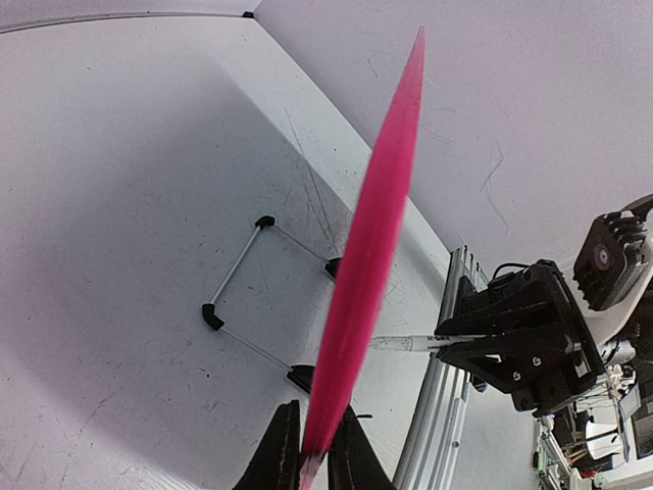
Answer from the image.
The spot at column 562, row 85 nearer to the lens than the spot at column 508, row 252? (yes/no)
yes

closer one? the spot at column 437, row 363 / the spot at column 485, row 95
the spot at column 437, row 363

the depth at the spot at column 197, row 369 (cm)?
26.5 centimeters

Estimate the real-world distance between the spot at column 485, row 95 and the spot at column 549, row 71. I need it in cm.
14.6 centimeters

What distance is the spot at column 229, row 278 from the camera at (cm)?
33.2 centimeters

